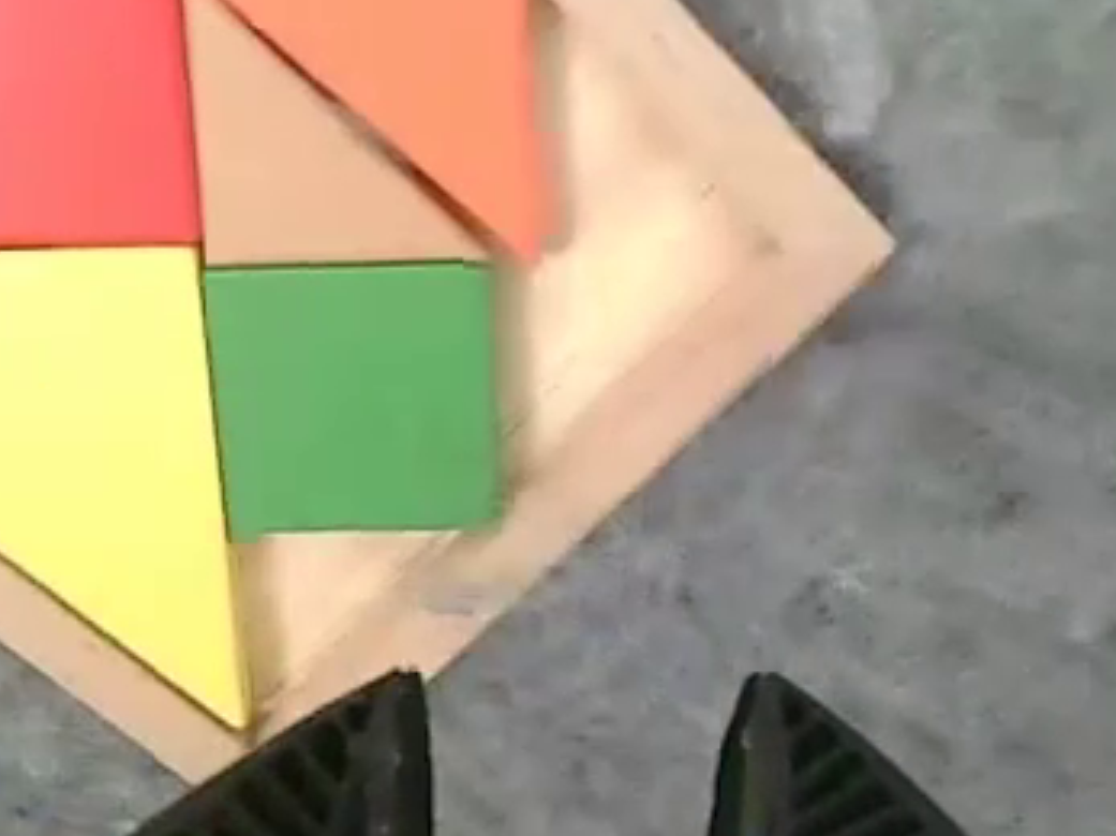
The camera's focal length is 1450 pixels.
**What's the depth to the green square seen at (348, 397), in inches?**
~7.3 in

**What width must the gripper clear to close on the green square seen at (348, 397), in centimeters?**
~3.5 cm

